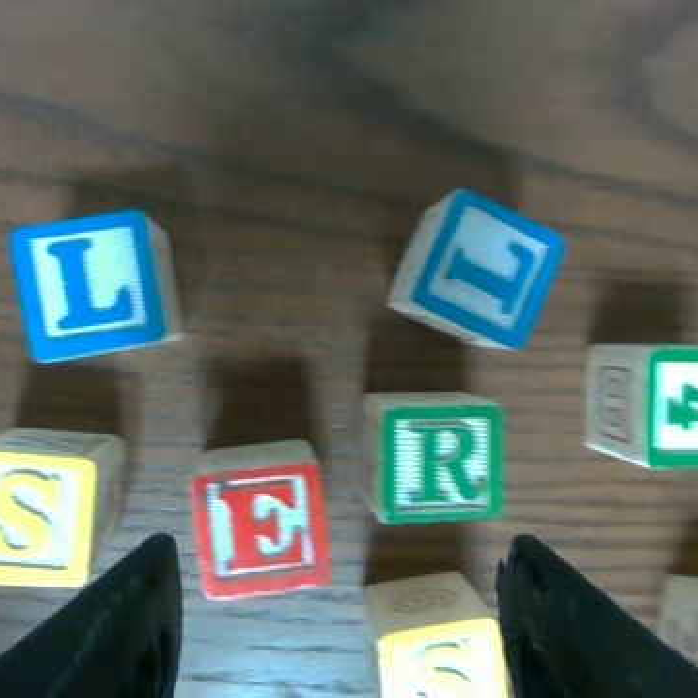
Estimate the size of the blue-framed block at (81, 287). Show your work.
Actual span: about 3.0 cm
Opposite edges: (19, 297), (157, 276)
Apparent span = sqrt((157 - 19)^2 + (297 - 276)^2) = 140 px
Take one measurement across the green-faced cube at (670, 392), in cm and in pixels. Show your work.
Actual span: about 3.1 cm
Opposite edges: (670, 346), (670, 468)
Apparent span = 468 - 346 = 122 px
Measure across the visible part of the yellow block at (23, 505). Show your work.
Actual span: about 2.9 cm
Opposite edges: (18, 584), (27, 455)
Apparent span = sqrt((27 - 18)^2 + (584 - 455)^2) = 129 px
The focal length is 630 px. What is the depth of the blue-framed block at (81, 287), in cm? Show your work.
Distance from the camera = focal length * actual span / apparent span = 630 * 3.0 / 140 = 13.5 cm
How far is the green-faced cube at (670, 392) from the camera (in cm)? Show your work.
Distance from the camera = focal length * actual span / apparent span = 630 * 3.1 / 122 = 16.0 cm
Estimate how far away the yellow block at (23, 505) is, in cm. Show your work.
Distance from the camera = focal length * actual span / apparent span = 630 * 2.9 / 129 = 14.2 cm
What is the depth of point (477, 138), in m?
0.180
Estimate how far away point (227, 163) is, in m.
0.172
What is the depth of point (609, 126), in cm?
18.4
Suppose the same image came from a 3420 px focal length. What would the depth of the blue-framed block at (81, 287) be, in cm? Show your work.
Distance from the camera = focal length * actual span / apparent span = 3420 * 3.0 / 140 = 73.3 cm
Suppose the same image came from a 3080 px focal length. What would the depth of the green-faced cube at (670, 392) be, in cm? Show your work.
Distance from the camera = focal length * actual span / apparent span = 3080 * 3.1 / 122 = 78.3 cm
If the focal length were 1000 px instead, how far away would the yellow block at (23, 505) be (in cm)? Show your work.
Distance from the camera = focal length * actual span / apparent span = 1000 * 2.9 / 129 = 22.5 cm
